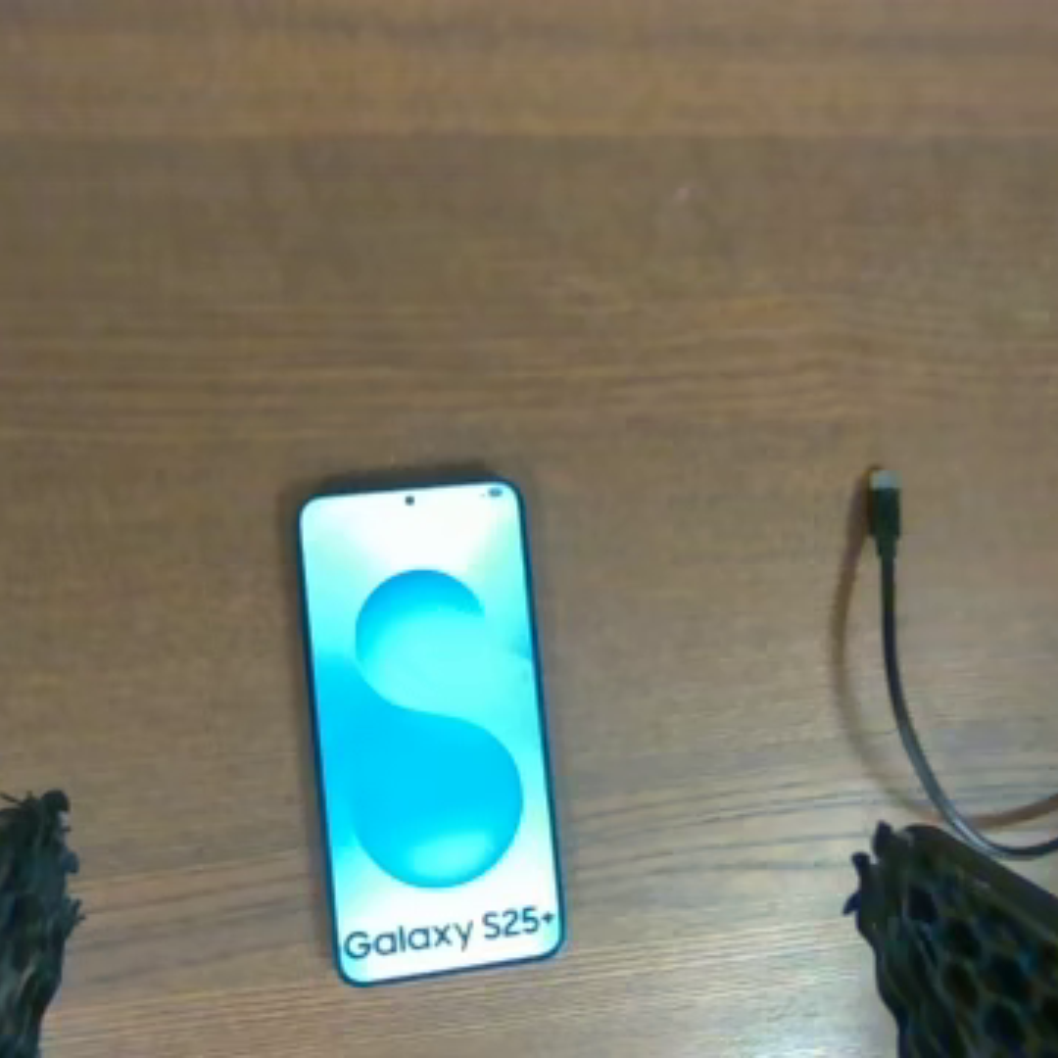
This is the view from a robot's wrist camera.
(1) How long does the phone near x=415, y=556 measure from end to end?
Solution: approximately 6.2 inches
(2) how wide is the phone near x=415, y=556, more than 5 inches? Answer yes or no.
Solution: no
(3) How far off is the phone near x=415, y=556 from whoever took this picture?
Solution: approximately 12.3 inches
